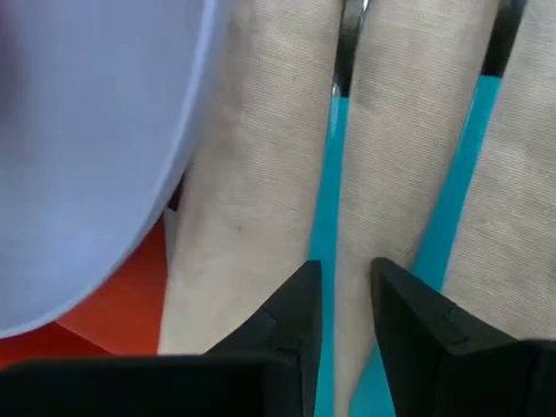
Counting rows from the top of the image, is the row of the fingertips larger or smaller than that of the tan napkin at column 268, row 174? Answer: larger
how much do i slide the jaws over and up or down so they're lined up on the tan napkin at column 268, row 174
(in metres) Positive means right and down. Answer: (-0.023, -0.026)
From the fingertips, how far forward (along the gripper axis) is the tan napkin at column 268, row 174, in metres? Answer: 0.013
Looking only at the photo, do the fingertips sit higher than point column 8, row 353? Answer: yes
